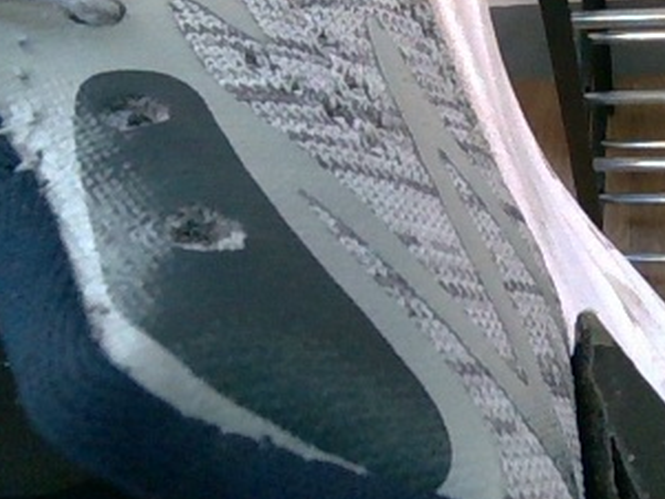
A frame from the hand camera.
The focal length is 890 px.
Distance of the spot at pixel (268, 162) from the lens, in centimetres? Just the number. 7
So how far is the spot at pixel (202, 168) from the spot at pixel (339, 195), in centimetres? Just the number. 1
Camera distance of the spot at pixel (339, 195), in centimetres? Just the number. 7
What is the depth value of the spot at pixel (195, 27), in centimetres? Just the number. 7
